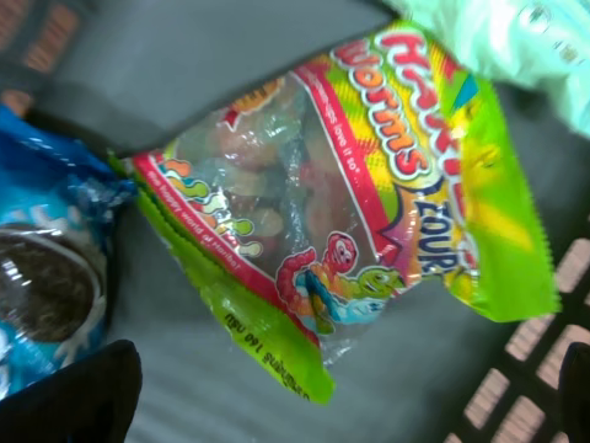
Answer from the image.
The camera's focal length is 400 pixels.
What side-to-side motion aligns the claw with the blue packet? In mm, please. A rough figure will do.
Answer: 107 to the left
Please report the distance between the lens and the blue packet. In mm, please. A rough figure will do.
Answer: 147
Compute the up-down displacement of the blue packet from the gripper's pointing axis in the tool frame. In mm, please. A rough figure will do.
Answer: 18 up
